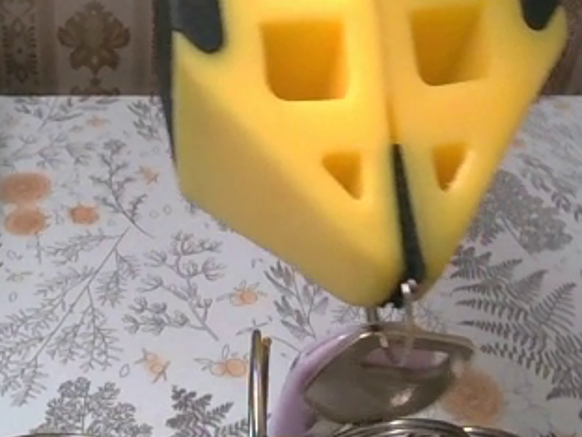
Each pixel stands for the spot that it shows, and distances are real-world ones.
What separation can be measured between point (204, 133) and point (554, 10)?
48 millimetres

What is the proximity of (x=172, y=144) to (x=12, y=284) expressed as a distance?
368 mm

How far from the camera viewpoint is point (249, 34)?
0.283 feet

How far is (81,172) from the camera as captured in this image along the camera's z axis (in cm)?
53.8

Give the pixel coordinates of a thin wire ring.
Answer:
(256, 391)

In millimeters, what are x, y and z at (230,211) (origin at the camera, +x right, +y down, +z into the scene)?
(-9, -1, 103)

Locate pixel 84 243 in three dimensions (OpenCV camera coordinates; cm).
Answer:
(-13.7, 1.7, 47.4)

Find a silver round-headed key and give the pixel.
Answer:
(387,374)

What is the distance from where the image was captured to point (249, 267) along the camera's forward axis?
1.562 feet

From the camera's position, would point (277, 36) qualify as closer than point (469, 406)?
Yes

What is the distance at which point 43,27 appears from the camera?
67.0 cm

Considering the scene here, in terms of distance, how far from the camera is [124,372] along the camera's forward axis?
15.47 inches

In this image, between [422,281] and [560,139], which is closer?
[422,281]

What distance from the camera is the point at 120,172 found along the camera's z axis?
0.54m

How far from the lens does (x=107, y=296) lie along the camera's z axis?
0.44m

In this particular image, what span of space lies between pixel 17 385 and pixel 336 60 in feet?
1.11

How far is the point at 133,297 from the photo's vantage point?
44.0cm

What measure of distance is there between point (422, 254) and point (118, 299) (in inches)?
14.61

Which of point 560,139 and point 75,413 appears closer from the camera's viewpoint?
point 75,413
